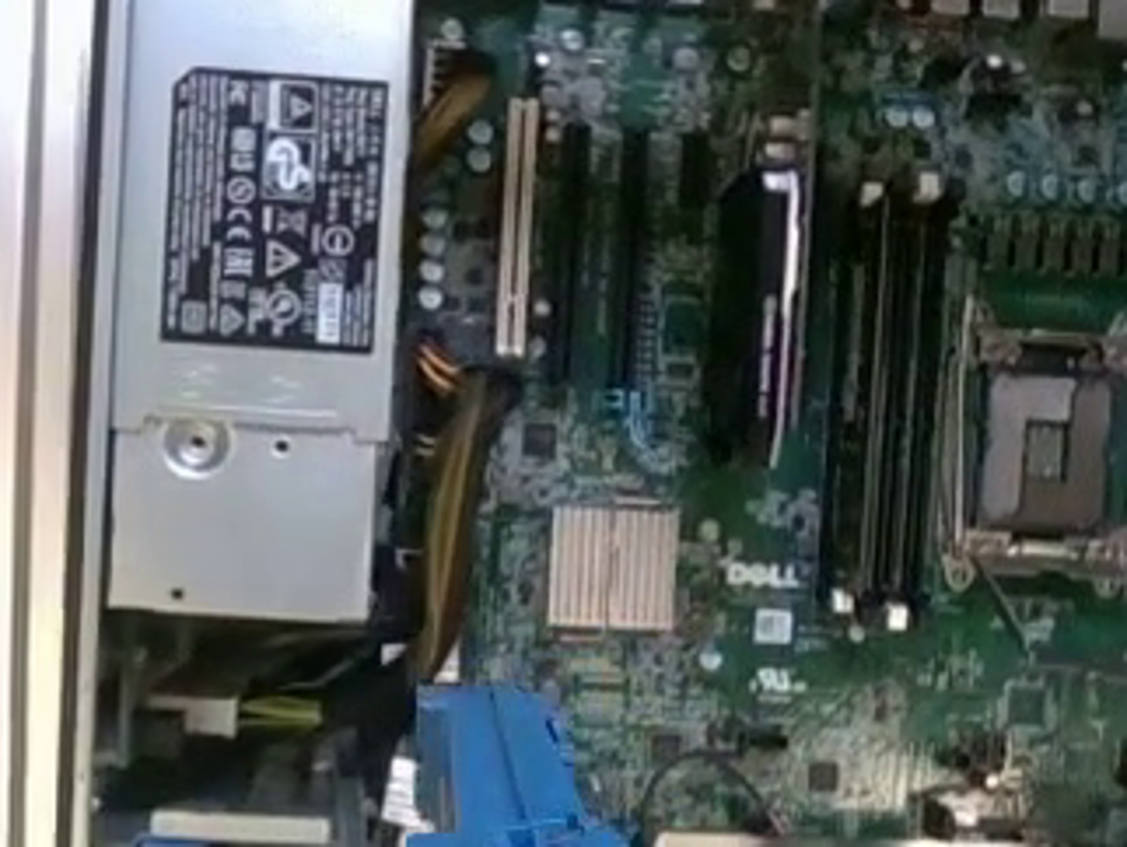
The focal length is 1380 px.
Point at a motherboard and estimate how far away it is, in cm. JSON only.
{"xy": [890, 309], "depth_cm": 47.7}
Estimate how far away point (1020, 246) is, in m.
0.48
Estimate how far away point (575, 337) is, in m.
0.48
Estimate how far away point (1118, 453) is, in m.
0.50
